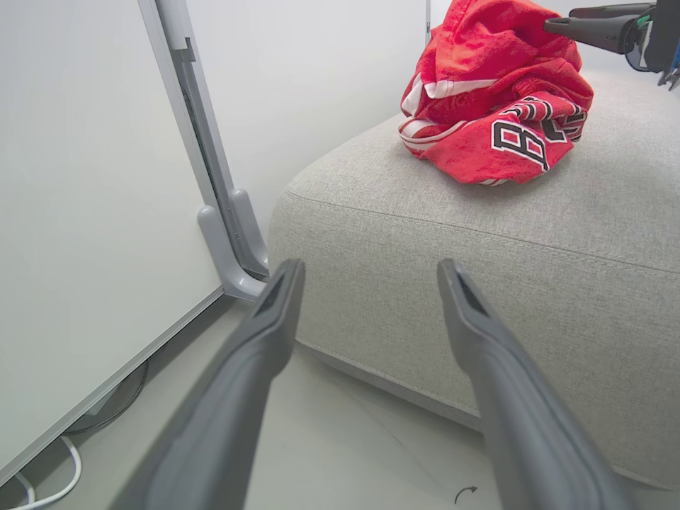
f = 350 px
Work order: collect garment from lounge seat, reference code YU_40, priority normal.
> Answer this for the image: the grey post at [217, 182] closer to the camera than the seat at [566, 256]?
no
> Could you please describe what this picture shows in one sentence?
A gripper's two grey fingers point towards a light grey upholstered seat with a crumpled red garment on top, beside pale panels, while part of another dark gripper-like device shows at the upper right.
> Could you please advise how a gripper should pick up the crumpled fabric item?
Pinch a loose fold of the fabric gently and lift it slowly so that it doesn't snag or slip.
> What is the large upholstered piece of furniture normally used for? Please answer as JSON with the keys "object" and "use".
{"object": "upholstered seat", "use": "sitting on"}
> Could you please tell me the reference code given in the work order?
The reference code in the work order is YU_40.
